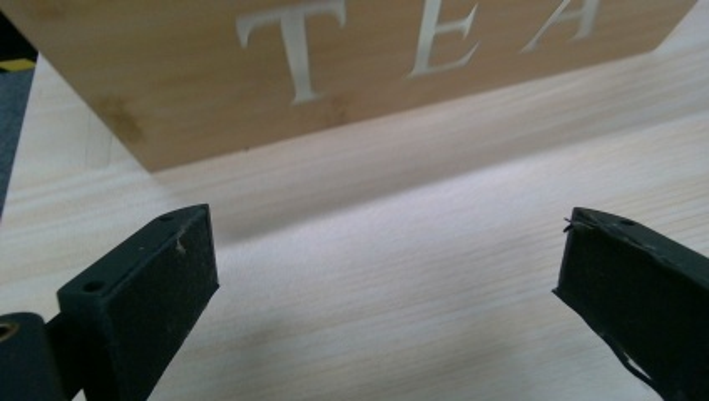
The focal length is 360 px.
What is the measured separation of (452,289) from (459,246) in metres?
0.015

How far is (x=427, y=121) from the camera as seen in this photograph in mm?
147

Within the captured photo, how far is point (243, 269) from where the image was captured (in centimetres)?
11.7

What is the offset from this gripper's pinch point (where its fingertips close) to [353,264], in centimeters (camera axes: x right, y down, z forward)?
(-1.0, 1.3, 0.4)

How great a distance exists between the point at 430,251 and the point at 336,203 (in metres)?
0.036

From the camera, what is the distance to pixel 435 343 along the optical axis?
105 millimetres

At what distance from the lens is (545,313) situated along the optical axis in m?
0.109

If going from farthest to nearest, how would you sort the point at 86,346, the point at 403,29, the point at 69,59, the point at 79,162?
the point at 79,162
the point at 403,29
the point at 69,59
the point at 86,346

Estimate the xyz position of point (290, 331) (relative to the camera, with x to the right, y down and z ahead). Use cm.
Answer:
(-1.9, 3.9, 10.7)

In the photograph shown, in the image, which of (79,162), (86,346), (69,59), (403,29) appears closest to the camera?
(86,346)

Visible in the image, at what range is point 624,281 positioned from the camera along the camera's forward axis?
7.0 cm

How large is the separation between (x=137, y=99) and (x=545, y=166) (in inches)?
5.51

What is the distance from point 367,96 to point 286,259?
66 millimetres

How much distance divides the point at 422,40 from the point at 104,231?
0.126 meters

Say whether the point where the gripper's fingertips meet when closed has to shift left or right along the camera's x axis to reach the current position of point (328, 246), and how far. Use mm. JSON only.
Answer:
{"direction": "left", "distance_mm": 18}

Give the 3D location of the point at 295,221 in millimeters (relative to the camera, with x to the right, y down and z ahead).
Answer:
(-21, 7, 125)

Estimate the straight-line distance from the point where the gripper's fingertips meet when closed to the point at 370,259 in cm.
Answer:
1.3

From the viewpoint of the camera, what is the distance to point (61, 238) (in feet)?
0.403

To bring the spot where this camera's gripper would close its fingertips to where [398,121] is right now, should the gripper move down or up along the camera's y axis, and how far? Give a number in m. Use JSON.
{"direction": "up", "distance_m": 0.040}

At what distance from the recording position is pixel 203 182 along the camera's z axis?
13.4 centimetres

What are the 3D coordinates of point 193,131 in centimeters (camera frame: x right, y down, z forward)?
(-5.5, -2.4, 12.3)

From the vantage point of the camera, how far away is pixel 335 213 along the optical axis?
0.127 metres

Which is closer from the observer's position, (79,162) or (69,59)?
(69,59)

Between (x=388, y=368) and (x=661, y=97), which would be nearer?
(x=388, y=368)

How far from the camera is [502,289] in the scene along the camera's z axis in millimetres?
113

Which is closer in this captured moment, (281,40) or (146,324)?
(146,324)

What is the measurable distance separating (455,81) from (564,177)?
0.180 ft
